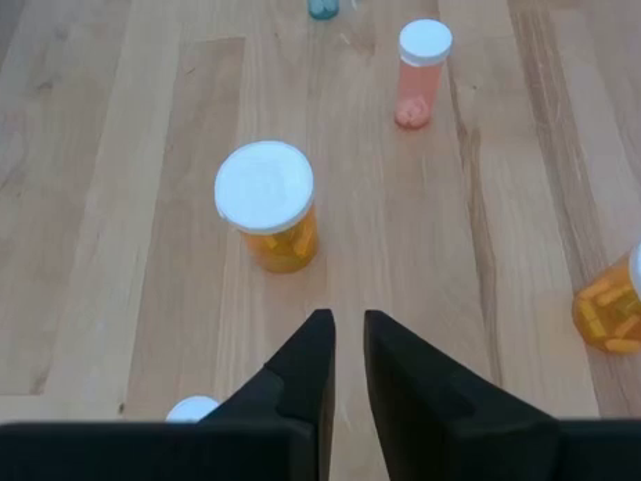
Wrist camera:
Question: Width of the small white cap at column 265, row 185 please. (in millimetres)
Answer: It's about 44 millimetres across.

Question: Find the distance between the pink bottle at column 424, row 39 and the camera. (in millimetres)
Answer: 227 millimetres.

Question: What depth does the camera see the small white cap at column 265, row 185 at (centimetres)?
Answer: The camera is 19.7 centimetres from the small white cap at column 265, row 185.

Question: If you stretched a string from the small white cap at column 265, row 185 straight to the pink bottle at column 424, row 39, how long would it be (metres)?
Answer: It's about 0.115 metres.

